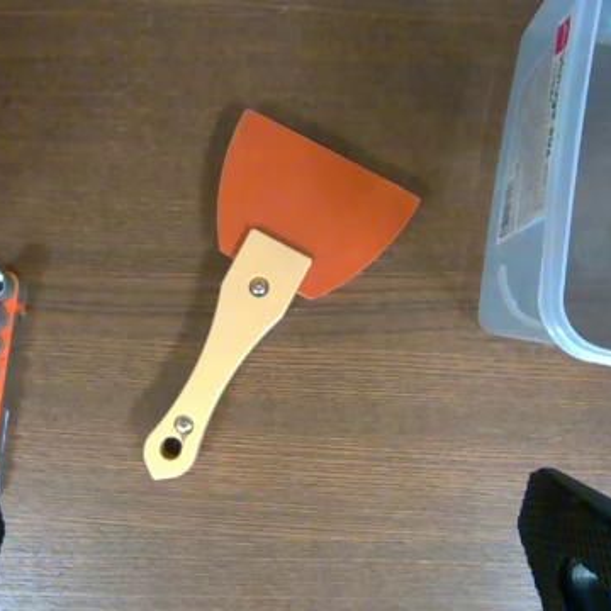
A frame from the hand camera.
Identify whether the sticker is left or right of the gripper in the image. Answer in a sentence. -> With respect to the fingers, the sticker is located on the right.
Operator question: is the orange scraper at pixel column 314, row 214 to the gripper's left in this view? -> no
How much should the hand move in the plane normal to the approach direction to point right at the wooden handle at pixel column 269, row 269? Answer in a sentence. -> In the end effector's frame, pointing the fingers straight at the wooden handle at pixel column 269, row 269 calls for a shift of 0.1 in right and 1.1 in down.
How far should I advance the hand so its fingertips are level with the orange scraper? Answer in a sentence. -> Looking down the gripper's axis, the fingertips are behind the orange scraper by 7.6 in.
